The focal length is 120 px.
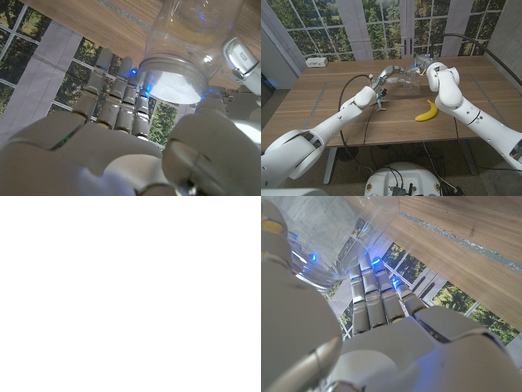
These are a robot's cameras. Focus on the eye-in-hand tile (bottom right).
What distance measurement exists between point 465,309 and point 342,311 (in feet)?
1.919

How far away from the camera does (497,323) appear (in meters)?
0.399

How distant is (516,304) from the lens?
0.277 meters

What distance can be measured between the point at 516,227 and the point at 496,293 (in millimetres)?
181

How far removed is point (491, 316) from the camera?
0.408 metres

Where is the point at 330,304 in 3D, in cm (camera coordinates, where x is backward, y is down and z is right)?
(-74.5, 6.4, -39.7)

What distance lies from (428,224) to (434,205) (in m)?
0.059

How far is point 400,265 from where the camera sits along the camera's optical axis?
0.589 meters

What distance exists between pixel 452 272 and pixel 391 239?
0.350 meters

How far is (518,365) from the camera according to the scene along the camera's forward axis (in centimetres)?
36.1

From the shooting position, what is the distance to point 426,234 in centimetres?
31.4

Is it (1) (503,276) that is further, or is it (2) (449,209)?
(1) (503,276)

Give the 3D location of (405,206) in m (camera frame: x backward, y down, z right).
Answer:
(-0.280, -0.177, 0.029)

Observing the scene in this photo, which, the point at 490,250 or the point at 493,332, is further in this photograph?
the point at 493,332

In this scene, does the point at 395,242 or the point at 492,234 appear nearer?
the point at 492,234

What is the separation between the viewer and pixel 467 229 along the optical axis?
20.9cm

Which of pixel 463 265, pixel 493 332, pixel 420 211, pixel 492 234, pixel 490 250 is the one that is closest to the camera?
pixel 492 234

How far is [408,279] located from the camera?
54.9 cm

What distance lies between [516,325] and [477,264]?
21.5 cm

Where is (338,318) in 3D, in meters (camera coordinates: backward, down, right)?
(-0.683, 0.133, -0.317)

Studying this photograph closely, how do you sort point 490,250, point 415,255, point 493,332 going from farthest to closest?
point 415,255, point 493,332, point 490,250

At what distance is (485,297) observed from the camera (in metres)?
0.361

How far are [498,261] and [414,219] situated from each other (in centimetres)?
17.9
